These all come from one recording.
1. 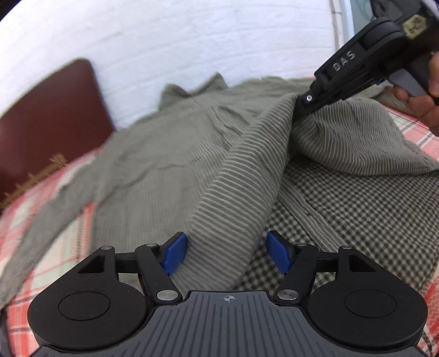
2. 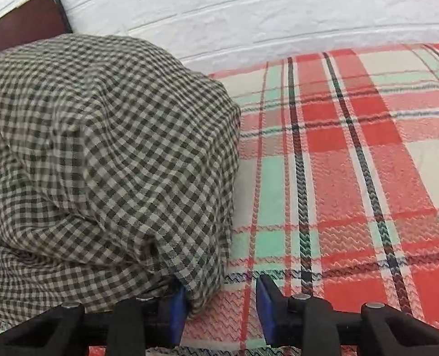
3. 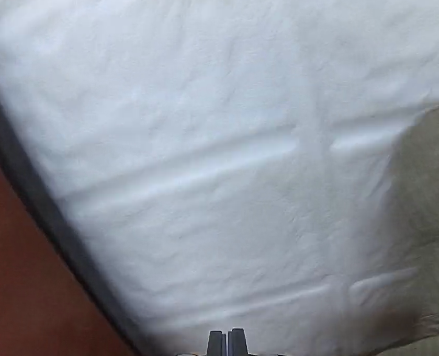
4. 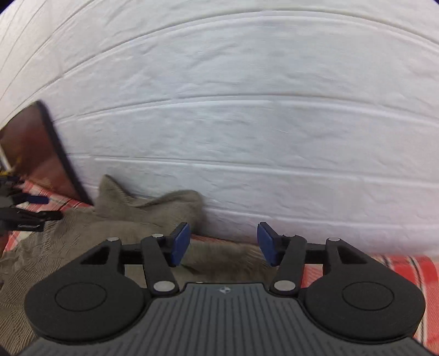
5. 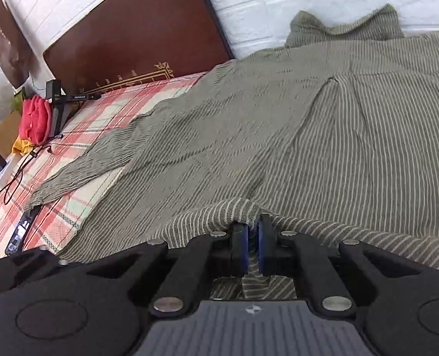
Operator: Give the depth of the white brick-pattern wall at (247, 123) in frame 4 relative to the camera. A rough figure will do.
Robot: 19cm.
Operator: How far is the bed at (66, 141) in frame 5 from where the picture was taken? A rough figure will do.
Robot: 69cm.
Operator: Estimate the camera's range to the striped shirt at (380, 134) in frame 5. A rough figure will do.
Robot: 23cm.
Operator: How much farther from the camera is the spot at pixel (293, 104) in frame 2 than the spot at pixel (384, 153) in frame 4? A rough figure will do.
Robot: 17cm.
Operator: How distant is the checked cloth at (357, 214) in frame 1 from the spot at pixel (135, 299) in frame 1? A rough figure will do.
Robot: 19cm.
